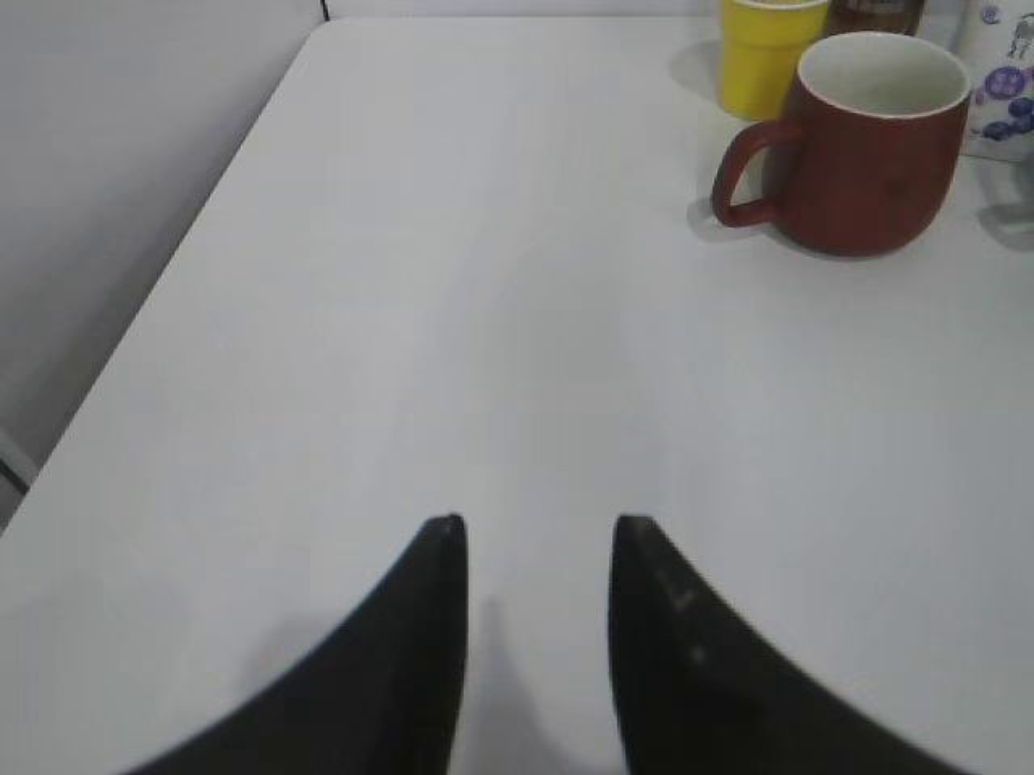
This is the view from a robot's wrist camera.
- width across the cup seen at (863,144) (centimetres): 8.5
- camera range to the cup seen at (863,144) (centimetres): 36.4
